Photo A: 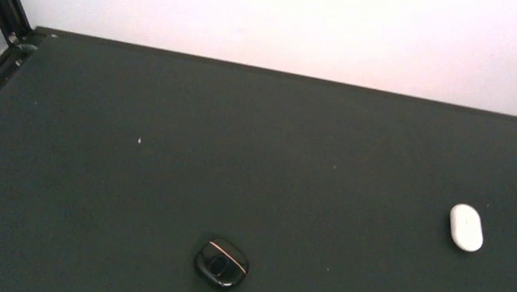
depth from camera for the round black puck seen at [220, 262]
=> 34.6 centimetres
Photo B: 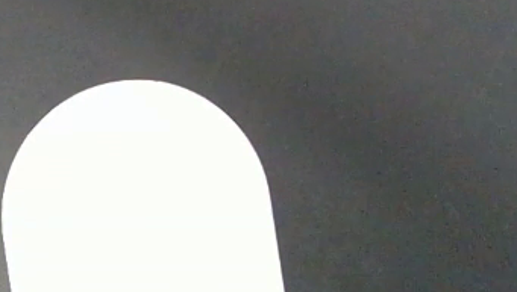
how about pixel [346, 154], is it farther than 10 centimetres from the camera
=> yes
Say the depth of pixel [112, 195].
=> 9.6 centimetres
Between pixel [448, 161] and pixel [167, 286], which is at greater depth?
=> pixel [448, 161]
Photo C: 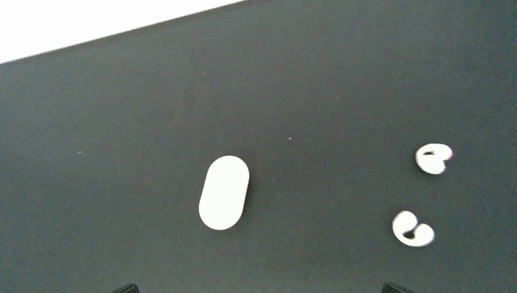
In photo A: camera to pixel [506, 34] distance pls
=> 51.0 centimetres
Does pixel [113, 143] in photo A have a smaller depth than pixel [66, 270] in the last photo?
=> no
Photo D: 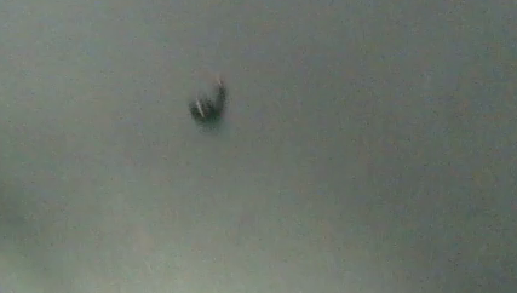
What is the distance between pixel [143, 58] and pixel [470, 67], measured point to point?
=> 21.9 centimetres
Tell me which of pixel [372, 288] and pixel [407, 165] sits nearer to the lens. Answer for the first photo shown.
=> pixel [372, 288]
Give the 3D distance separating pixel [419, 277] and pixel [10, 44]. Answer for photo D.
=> 36.4 centimetres
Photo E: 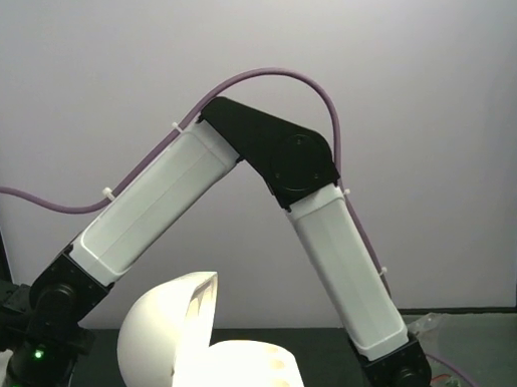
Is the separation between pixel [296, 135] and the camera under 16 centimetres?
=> no
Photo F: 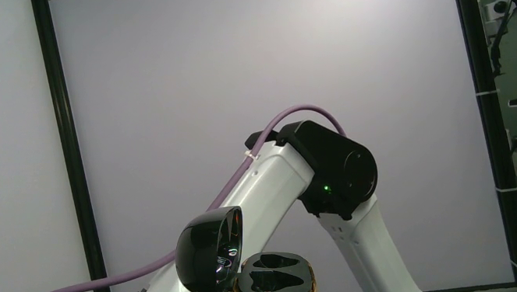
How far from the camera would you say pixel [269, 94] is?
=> 80.4 centimetres
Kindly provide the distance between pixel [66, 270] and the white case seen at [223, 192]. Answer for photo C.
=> 17.3 centimetres
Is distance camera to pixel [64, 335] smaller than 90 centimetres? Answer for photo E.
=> yes
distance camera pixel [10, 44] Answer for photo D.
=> 43.2 centimetres
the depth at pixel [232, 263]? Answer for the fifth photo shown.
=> 82.3 centimetres
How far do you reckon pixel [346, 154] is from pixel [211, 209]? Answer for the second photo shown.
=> 17.9 centimetres
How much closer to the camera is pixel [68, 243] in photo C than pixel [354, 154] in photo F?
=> 8.0 centimetres
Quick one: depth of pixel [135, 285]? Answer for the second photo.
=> 9.3 centimetres
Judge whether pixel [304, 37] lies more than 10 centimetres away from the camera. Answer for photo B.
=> yes
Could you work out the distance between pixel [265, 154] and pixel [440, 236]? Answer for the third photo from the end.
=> 11.0 centimetres
